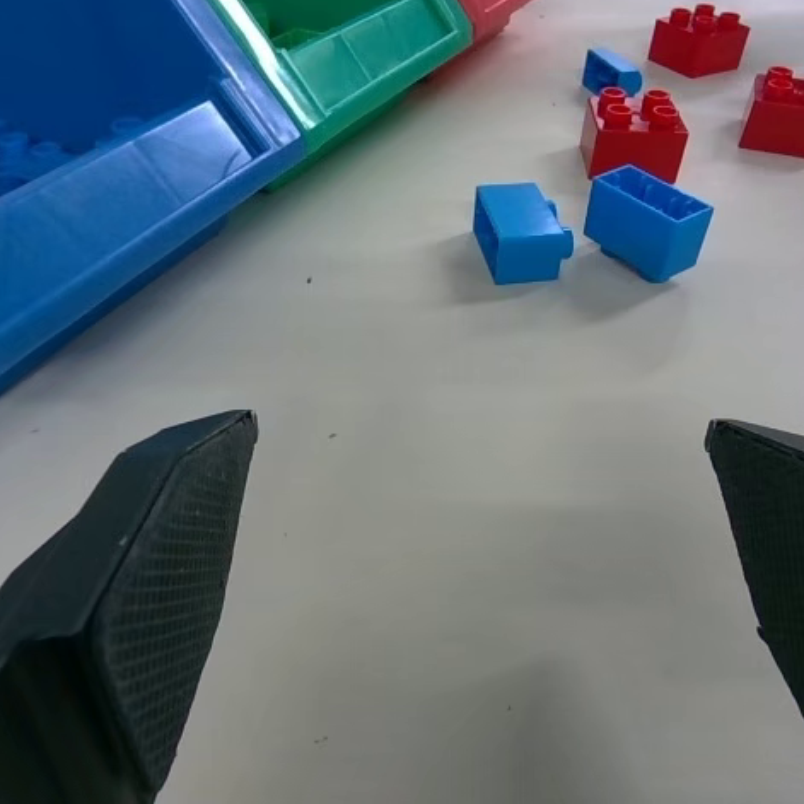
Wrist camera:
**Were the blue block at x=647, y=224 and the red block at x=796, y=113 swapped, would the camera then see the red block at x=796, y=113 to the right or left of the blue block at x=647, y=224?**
Left.

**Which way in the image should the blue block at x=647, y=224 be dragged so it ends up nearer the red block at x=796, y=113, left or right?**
Right.

